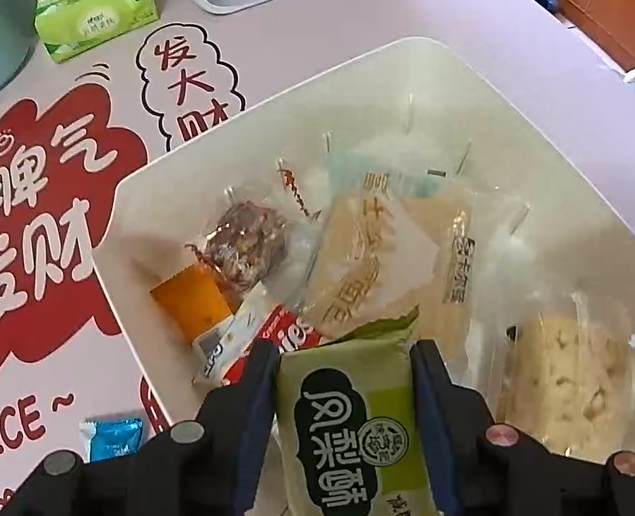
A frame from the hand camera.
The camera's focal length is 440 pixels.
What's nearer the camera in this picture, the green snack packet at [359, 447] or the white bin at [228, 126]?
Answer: the green snack packet
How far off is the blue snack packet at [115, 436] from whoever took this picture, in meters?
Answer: 0.223 m
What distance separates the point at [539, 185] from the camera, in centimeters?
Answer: 23.2 cm
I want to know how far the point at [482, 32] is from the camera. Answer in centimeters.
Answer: 36.9 cm
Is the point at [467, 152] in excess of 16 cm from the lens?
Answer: yep
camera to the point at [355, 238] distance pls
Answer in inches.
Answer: 9.6 in
